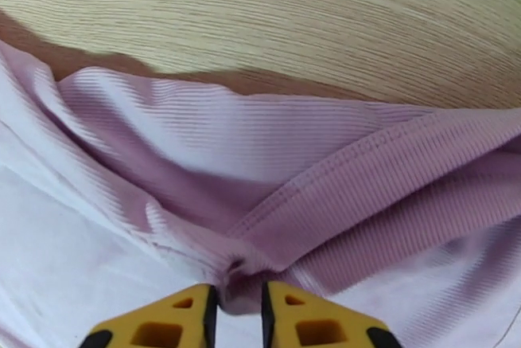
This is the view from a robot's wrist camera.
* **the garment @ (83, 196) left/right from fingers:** Left 7.8 cm.
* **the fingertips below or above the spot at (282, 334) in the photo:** Above.
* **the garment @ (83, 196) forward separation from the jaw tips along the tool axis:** 6.2 cm.
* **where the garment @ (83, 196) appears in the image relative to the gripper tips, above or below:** Above.
